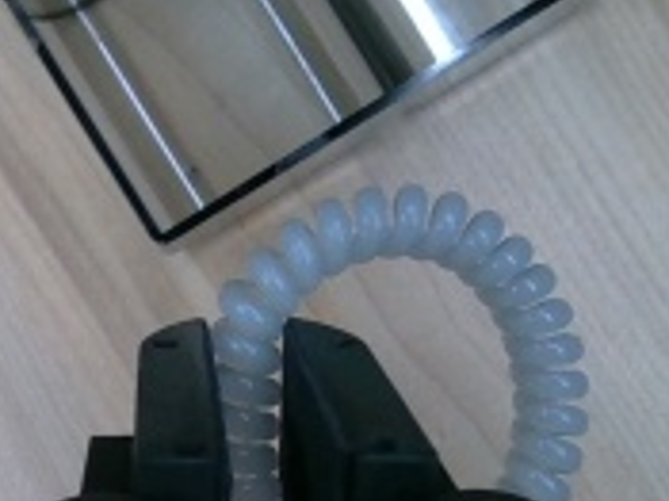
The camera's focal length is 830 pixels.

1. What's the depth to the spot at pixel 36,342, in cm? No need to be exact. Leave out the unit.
18
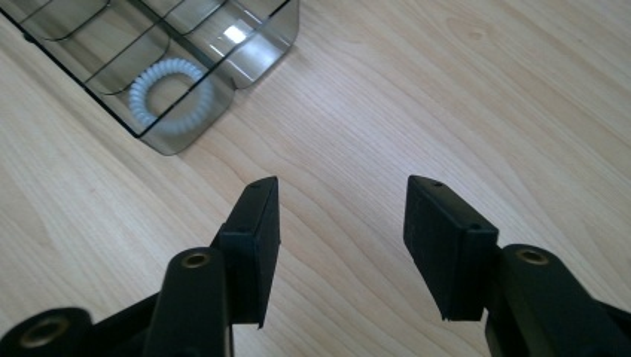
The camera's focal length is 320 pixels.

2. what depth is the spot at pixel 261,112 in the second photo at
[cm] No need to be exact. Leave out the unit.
22
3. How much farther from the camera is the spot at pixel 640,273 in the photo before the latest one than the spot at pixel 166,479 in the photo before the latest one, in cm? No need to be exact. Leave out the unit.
14
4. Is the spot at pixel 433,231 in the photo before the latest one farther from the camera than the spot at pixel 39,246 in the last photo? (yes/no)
No.
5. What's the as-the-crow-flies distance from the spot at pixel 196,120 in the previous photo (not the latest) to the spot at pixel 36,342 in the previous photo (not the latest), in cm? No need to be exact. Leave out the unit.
6
